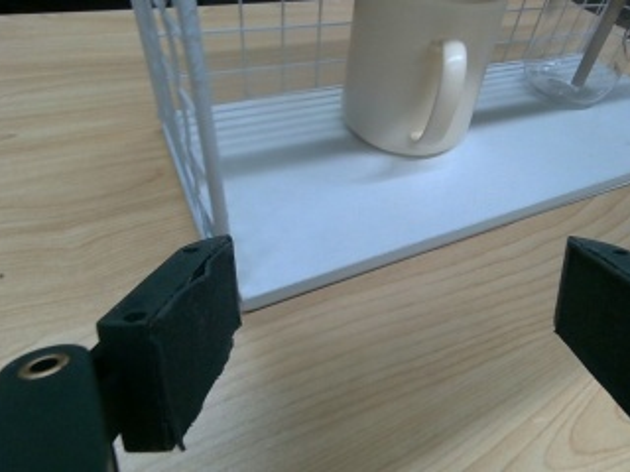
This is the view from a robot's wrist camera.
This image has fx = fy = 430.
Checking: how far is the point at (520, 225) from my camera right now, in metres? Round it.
0.25
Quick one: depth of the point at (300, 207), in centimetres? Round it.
23
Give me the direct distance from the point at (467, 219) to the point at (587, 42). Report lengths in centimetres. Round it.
17
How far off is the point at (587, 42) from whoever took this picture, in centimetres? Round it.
28
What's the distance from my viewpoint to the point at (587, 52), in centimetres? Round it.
28
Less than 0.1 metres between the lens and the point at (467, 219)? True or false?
false
